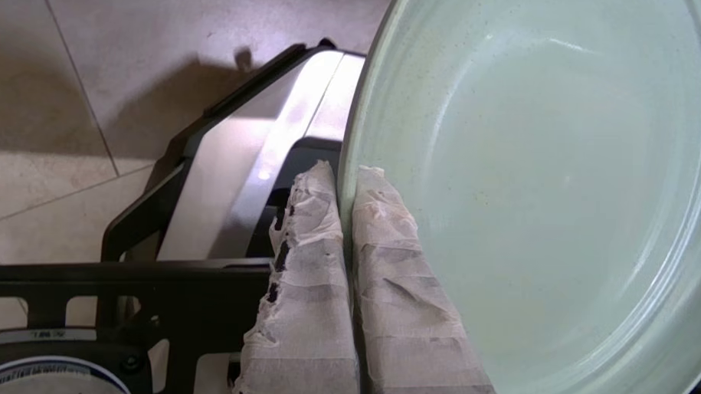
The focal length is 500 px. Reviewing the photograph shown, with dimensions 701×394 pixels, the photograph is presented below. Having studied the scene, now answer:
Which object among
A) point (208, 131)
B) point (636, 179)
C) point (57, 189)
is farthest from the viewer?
point (57, 189)

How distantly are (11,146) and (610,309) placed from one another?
2.131 ft

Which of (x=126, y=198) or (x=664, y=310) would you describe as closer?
(x=664, y=310)

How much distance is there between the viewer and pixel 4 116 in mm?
567

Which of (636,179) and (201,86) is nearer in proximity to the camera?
(636,179)

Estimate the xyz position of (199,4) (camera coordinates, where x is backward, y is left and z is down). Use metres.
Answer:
(-0.653, 0.202, -0.257)

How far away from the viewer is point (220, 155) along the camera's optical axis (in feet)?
1.57

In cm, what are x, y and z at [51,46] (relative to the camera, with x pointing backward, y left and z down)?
(-57.6, 36.4, -18.4)

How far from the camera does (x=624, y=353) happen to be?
0.21 meters

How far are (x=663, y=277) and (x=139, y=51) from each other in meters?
0.62

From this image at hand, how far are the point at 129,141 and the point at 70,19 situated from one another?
163mm

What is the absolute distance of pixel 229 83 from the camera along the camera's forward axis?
703 mm

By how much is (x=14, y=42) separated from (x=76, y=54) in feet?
0.23

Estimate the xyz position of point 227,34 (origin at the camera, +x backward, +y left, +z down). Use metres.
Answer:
(-0.684, 0.171, -0.225)

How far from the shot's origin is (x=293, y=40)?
73.3cm

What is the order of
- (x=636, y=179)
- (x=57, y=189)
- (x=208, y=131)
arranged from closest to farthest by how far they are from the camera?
1. (x=636, y=179)
2. (x=208, y=131)
3. (x=57, y=189)

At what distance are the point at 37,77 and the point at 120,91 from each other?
3.83 inches

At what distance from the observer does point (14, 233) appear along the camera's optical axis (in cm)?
60.0

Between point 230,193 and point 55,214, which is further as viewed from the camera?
point 55,214

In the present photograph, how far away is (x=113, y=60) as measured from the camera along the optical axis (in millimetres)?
616

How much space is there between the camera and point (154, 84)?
2.129 ft

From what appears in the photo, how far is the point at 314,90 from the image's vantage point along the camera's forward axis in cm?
50.1

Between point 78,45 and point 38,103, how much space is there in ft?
0.28
